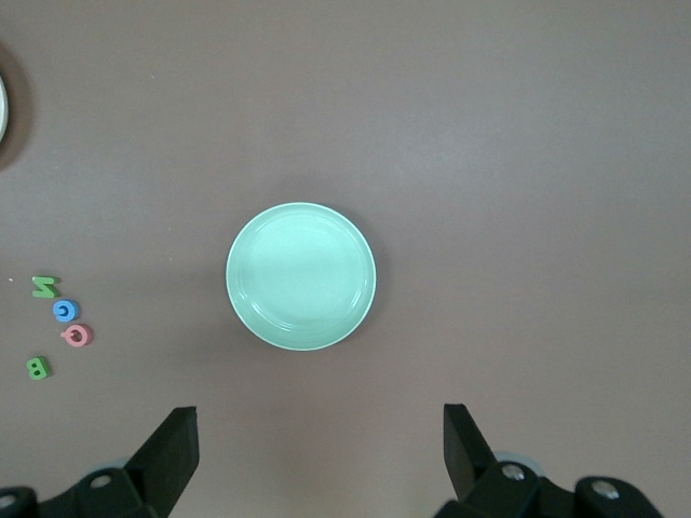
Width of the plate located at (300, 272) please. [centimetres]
Approx. 19.6 cm
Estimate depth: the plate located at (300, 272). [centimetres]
Approx. 57.1 cm
